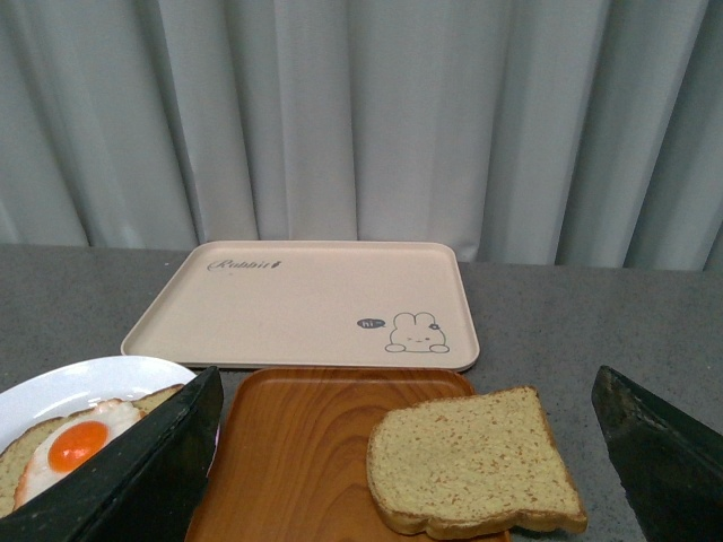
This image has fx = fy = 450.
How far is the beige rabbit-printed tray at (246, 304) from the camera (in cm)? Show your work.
Real size ≈ 37.8 cm
Edges: (153, 303), (468, 306)
Size in pixels = √((468 − 153)² + (306 − 303)²) = 315 px
Depth = focal length × real size / size in pixels = 450 × 37.8 / 315 = 54.0 cm
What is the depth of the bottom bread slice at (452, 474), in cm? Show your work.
Real size ≈ 13.9 cm
Edges: (370, 487), (561, 457)
Size in pixels = √((561 − 370)² + (487 − 457)²) = 193 px
Depth = focal length × real size / size in pixels = 450 × 13.9 / 193 = 32.4 cm
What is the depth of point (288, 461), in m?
0.364
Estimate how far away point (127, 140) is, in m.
0.595
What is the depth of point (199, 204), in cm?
63.5
